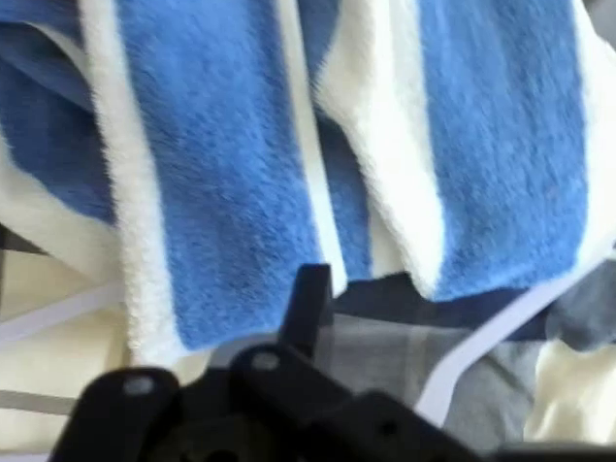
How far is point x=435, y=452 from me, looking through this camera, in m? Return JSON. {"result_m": 0.086}
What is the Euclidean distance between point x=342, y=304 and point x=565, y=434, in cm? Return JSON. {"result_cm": 14.3}
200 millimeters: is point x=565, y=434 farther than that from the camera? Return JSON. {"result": true}
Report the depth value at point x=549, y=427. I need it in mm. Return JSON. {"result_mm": 379}
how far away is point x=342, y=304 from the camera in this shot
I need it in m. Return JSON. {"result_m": 0.368}
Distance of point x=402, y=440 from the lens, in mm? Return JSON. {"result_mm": 89}
